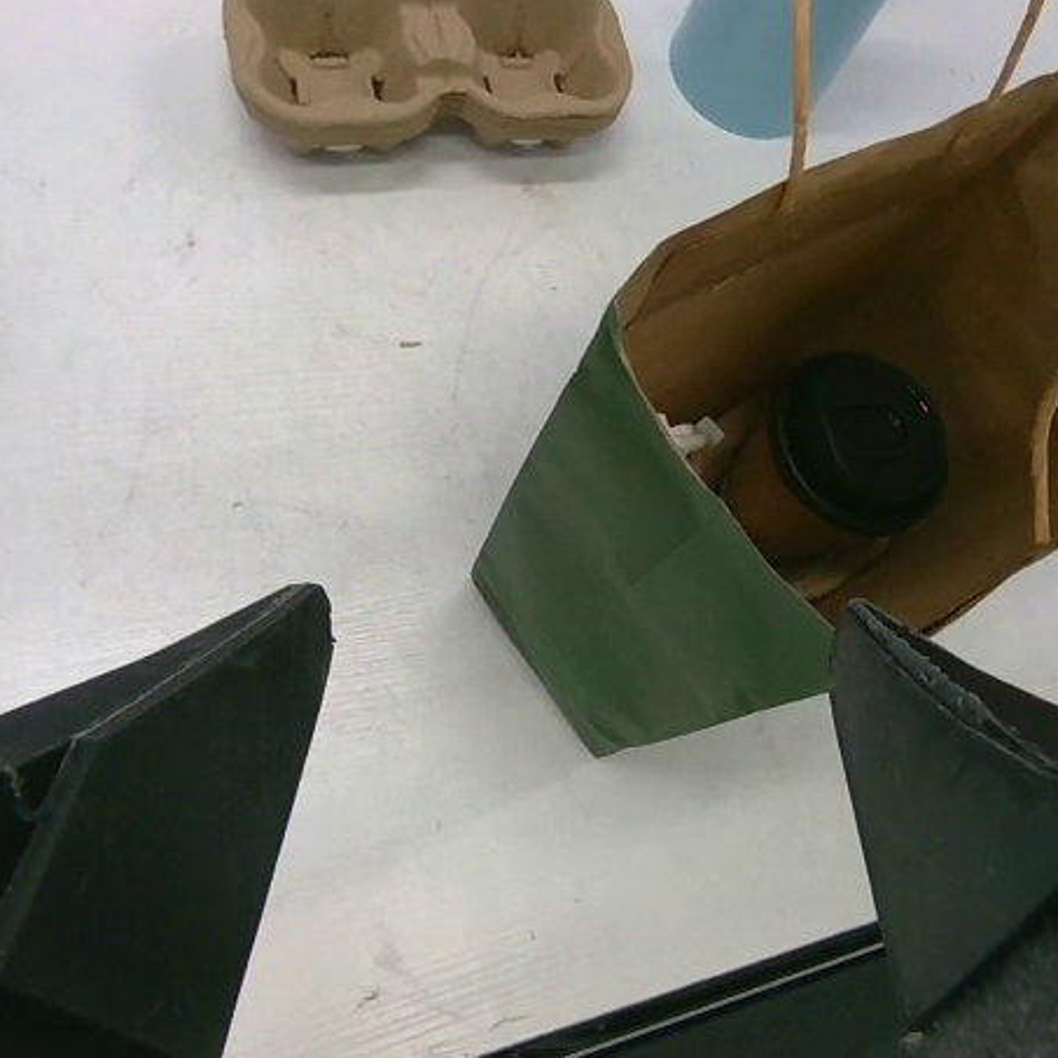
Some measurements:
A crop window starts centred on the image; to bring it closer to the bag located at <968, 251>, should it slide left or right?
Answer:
right
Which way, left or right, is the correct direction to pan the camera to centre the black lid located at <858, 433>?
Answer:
right
